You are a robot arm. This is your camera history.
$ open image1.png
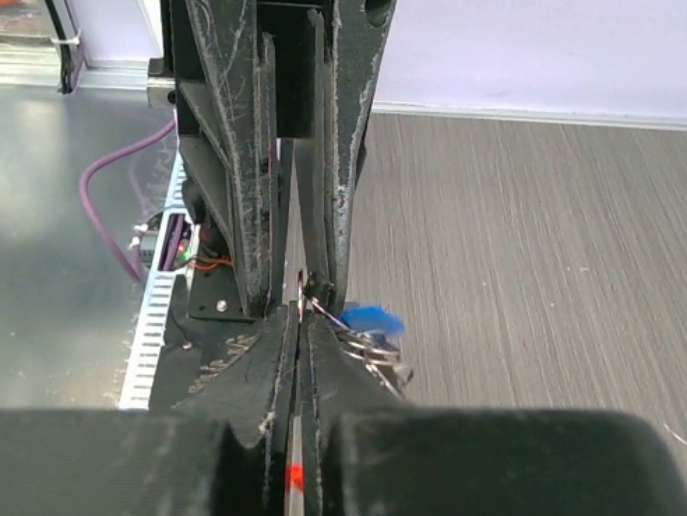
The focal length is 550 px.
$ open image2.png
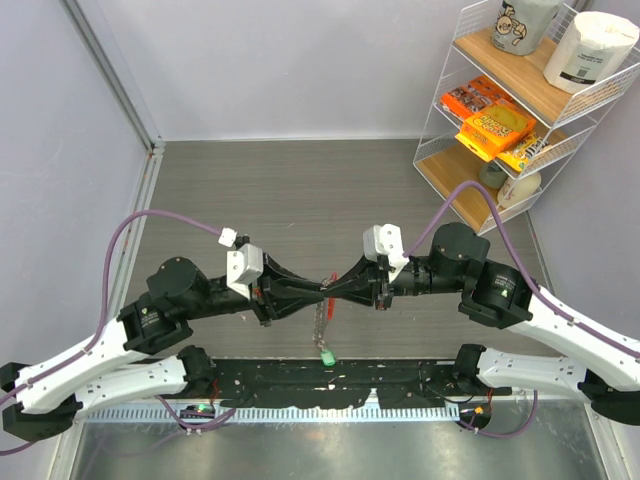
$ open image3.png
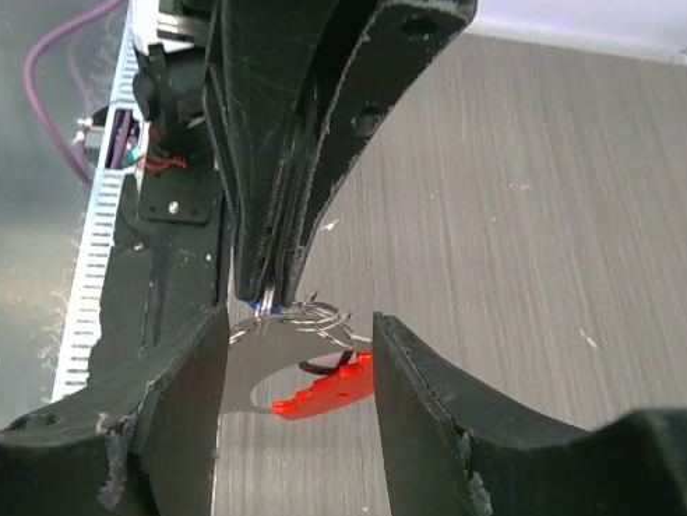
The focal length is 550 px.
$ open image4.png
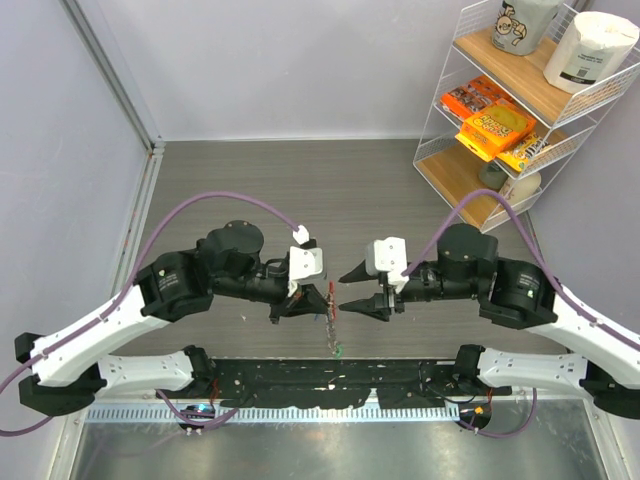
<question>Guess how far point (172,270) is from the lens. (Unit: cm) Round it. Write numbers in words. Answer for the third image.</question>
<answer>Fifty-one centimetres</answer>
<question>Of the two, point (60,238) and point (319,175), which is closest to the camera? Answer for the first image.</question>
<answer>Point (319,175)</answer>
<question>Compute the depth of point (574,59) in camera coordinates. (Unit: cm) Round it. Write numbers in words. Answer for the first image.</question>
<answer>Seventy-six centimetres</answer>
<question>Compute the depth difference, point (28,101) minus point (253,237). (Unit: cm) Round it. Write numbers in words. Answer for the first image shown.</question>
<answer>Fifty-six centimetres</answer>
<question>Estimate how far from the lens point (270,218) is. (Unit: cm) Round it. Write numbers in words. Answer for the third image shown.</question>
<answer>Sixteen centimetres</answer>
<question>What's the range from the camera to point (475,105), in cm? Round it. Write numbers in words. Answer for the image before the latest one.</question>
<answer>Sixty-nine centimetres</answer>
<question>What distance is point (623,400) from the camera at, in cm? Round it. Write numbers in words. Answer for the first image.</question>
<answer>Fifty-four centimetres</answer>
